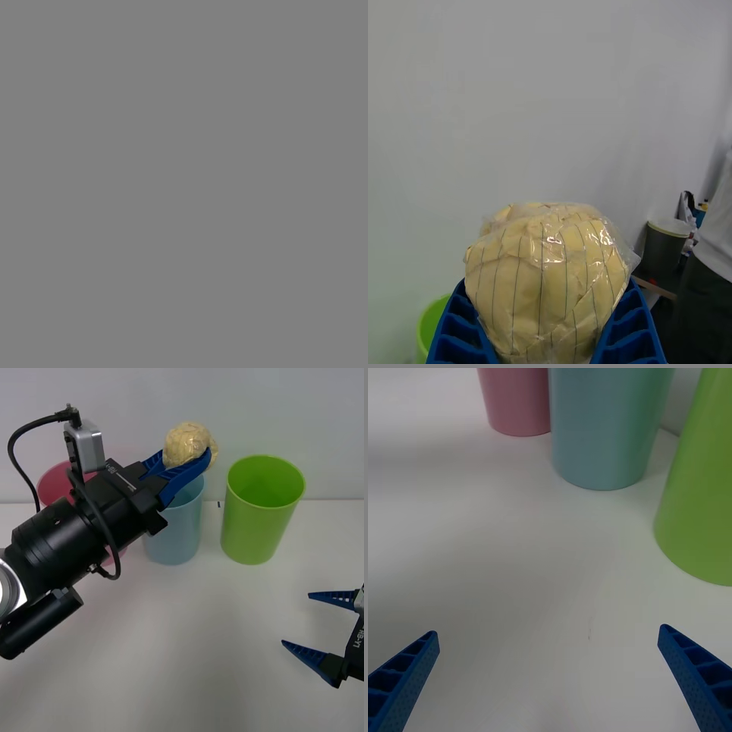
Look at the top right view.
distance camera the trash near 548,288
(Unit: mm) 95 mm
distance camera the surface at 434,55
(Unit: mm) 402 mm
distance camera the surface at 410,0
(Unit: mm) 358 mm
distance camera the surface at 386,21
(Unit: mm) 344 mm
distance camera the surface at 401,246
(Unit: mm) 439 mm
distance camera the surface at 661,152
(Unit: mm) 1379 mm
